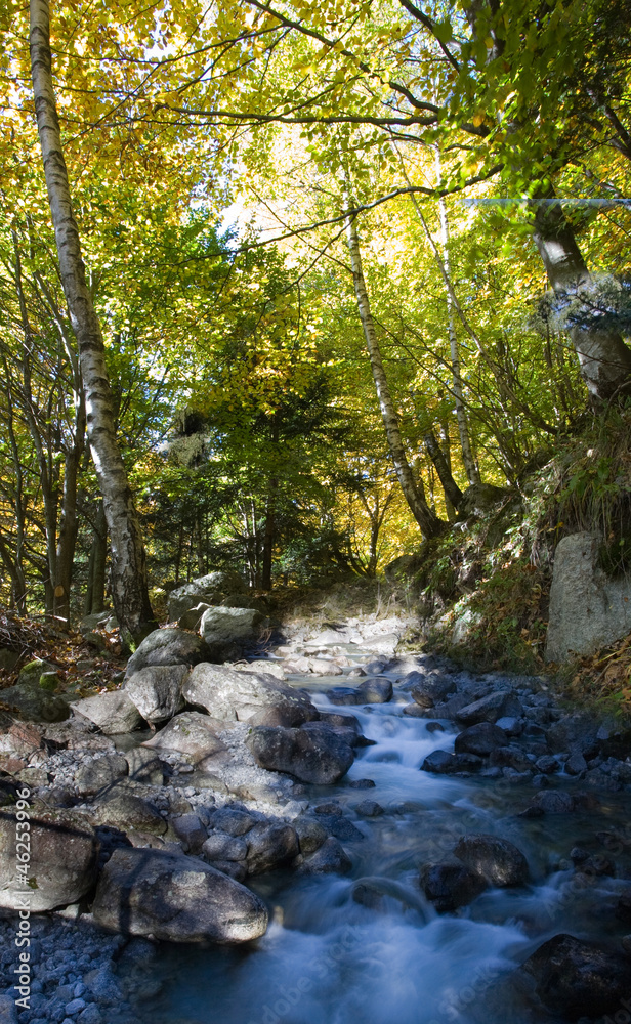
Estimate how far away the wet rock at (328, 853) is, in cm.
345.7
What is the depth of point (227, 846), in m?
3.41
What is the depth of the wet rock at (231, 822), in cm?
368.8
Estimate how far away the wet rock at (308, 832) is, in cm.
363.9
